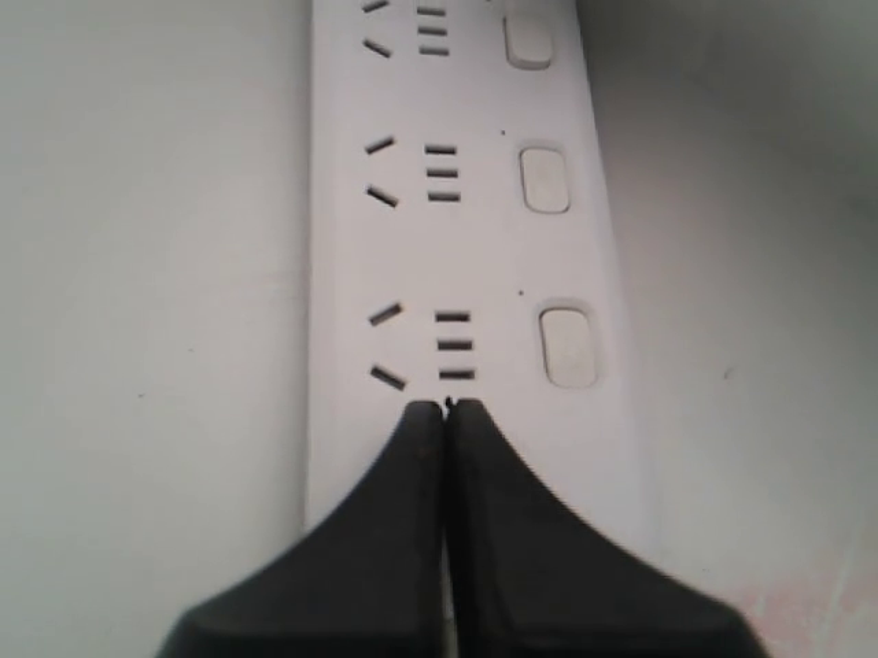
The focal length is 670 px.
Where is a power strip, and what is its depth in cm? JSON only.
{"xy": [464, 273], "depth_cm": 14.8}
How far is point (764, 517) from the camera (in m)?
0.162
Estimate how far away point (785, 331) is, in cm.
18.4
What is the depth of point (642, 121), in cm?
20.3
